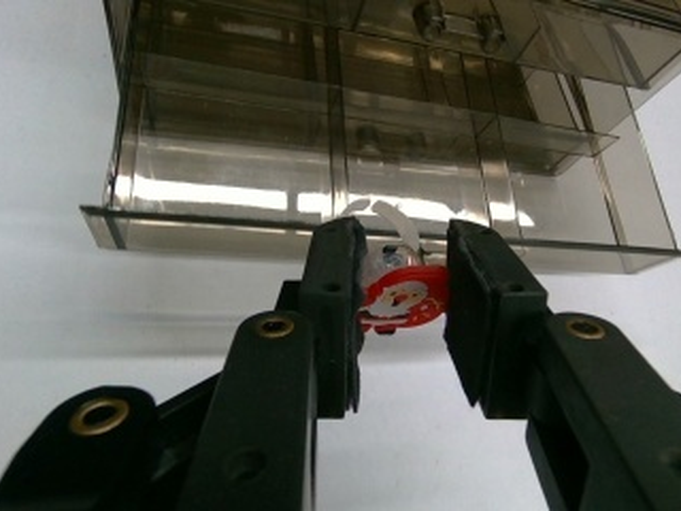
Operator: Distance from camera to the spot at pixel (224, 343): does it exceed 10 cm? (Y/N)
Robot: Y
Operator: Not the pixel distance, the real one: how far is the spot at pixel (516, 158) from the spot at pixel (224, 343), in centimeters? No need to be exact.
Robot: 17 cm
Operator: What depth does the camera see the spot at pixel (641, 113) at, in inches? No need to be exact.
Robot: 13 in
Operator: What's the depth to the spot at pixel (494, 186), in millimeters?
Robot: 244 mm
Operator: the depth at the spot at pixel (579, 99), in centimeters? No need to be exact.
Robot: 24 cm
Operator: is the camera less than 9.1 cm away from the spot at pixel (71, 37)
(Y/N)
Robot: N
